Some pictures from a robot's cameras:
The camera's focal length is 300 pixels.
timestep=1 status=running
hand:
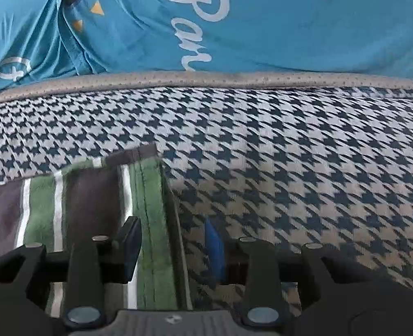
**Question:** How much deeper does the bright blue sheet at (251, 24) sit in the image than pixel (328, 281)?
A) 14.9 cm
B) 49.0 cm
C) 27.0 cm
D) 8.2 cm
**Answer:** C

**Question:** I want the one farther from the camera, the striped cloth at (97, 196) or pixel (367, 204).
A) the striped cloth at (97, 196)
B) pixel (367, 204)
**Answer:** B

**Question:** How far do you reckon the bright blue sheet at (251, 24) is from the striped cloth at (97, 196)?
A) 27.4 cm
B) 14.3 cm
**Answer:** A

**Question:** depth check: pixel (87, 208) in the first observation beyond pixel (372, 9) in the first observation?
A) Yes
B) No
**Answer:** B

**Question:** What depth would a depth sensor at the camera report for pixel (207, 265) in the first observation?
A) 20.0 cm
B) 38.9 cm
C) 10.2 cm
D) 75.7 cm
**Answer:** A

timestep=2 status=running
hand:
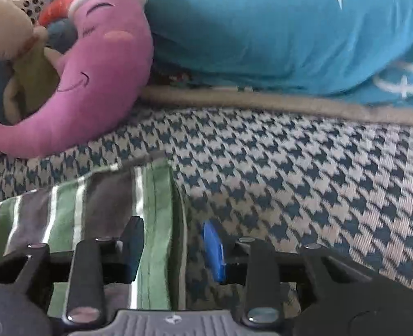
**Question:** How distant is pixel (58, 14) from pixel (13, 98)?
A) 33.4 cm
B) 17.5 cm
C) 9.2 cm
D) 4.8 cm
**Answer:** B

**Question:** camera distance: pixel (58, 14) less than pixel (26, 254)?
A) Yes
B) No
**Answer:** B

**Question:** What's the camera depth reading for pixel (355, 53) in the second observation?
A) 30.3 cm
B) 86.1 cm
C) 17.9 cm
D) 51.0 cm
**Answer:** A

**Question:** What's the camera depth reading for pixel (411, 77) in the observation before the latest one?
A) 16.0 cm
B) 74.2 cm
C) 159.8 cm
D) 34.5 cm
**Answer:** D

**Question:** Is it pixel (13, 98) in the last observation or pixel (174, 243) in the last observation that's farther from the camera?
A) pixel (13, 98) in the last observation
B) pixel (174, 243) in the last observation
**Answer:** A

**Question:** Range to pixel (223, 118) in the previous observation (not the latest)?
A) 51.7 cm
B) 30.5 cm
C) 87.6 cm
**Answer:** B

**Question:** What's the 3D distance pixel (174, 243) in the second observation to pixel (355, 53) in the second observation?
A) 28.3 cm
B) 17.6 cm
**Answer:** A

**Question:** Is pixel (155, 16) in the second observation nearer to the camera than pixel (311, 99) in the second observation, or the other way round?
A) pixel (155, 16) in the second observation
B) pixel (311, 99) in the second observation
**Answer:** B

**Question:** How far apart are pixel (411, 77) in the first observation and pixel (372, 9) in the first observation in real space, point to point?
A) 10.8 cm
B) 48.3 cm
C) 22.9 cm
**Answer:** A

